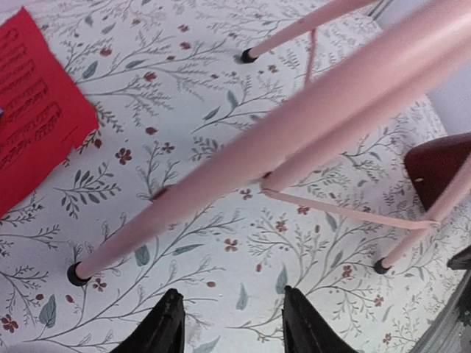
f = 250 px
- With the camera's leftward direction counted as positive, is the sideways correction the gripper needs to line up with the leg at pixel column 307, row 25 negative or positive?
- Negative
- Sliding the red page at pixel column 48, row 118 straight sideways out of the frame, which way is the longer trip, right or left?
- Right
- If a plan requires the red page at pixel column 48, row 118 to be left of the gripper in the camera view, is that requirement met?
- Yes
- Which image direction, left or right, takes a centred tool toward the leg at pixel column 307, row 25?
- Right
